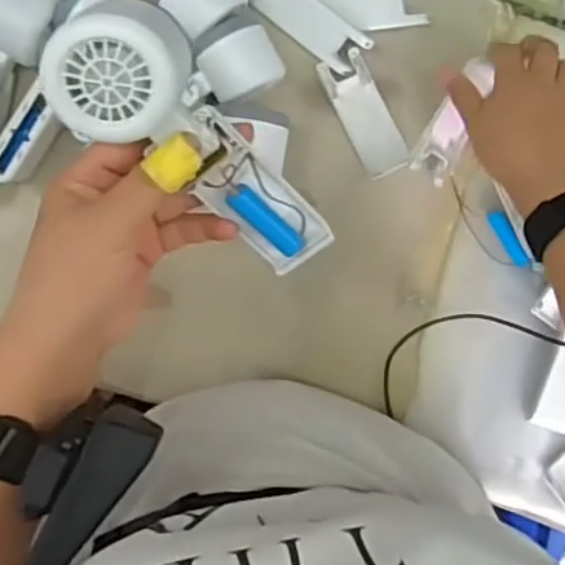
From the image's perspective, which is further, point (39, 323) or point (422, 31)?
point (422, 31)

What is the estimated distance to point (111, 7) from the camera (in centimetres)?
33.5

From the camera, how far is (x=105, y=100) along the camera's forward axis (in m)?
0.319

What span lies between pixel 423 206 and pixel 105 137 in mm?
323

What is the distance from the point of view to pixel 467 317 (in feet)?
1.937

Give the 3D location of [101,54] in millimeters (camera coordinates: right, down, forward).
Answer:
(-77, -98, 309)

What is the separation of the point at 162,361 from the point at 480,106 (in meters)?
0.320

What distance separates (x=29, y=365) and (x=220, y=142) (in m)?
0.132

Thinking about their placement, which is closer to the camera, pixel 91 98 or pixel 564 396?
pixel 91 98

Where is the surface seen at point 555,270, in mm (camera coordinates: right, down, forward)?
(176, -7, 452)

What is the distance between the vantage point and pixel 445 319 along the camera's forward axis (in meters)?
0.594

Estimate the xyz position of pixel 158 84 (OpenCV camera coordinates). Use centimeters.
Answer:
(-5.4, -8.7, 31.7)

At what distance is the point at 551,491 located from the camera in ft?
1.972

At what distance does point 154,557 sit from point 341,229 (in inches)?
14.21

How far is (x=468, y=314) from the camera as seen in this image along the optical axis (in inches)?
23.22

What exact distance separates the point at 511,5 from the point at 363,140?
169 mm

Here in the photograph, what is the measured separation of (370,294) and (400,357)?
0.057 meters

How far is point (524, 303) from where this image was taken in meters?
0.574

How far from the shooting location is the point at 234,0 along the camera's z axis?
0.538 m

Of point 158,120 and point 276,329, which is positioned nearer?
point 158,120

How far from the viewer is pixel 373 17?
1.854ft
